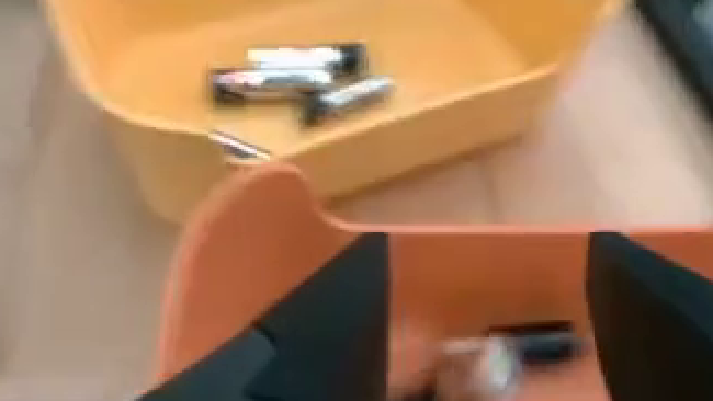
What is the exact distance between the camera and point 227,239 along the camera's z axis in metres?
0.188

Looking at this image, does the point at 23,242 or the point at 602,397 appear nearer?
the point at 602,397

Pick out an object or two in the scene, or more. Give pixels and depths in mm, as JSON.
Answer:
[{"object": "battery", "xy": [485, 362], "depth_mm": 226}]

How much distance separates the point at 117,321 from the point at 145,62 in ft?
0.403

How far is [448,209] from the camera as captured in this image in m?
0.284

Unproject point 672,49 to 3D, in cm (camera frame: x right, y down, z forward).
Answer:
(15.9, -7.6, 34.1)

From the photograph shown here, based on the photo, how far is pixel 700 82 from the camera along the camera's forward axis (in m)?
0.321

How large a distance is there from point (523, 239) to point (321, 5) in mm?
187

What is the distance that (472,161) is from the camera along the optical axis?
29.9cm

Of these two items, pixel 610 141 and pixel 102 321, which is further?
pixel 610 141

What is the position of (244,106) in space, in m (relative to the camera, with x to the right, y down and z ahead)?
(-0.047, -0.041, 0.310)

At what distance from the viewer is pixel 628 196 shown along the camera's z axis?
0.295 metres

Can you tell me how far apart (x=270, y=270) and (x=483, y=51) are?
0.596 ft

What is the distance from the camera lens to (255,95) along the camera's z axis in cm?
30.9

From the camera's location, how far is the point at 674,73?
0.341 meters

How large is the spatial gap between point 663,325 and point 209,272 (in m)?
0.127

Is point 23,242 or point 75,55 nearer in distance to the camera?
point 75,55

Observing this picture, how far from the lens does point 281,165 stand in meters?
0.195
